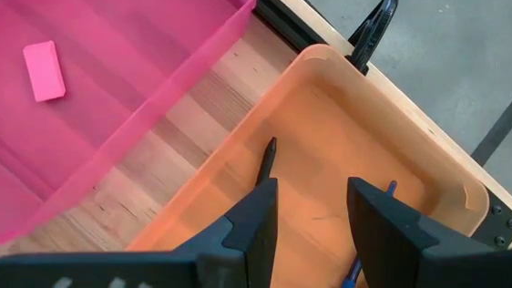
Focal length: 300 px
**To slide the pink eraser to the nearest side edge of the photo, which way should it move, right or left?**
Left.

**If the camera pans steadily, which direction, left or right, keeps the pink eraser in view the longest?**
Left.

